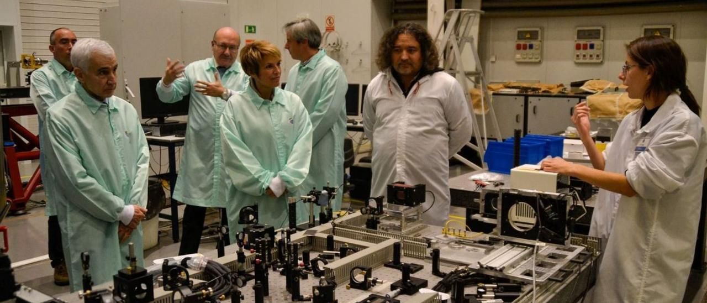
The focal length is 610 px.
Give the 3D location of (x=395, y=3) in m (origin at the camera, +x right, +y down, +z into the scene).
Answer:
(0.54, -1.88, 7.70)

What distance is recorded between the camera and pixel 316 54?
3.58 metres

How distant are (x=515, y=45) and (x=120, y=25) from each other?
173 inches

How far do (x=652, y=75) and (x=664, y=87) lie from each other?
0.05 m

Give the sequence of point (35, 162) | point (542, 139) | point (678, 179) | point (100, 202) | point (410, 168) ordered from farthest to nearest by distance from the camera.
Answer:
point (35, 162), point (542, 139), point (410, 168), point (100, 202), point (678, 179)

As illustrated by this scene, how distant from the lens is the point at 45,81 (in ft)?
12.5

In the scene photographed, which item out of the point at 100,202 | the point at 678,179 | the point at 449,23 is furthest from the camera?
the point at 449,23

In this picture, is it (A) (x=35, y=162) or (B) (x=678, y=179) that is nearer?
(B) (x=678, y=179)

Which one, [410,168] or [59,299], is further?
[410,168]

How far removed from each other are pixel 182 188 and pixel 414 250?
2.19 meters

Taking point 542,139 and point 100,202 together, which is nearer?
point 100,202

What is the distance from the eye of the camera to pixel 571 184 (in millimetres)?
2816

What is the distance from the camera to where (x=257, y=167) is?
2.52 m

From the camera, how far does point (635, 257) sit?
199 centimetres

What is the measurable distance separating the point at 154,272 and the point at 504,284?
3.04ft

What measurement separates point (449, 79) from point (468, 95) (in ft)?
10.7

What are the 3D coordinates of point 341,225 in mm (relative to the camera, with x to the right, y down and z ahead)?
(-41, 258, 2111)

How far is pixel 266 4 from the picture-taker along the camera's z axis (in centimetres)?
831

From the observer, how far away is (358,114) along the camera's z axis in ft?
20.1

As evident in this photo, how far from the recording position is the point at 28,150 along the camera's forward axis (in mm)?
5941

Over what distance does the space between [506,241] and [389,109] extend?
107 centimetres

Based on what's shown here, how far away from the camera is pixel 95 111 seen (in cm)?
228

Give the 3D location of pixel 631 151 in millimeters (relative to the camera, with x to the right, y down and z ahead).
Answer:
(928, 1, 2029)
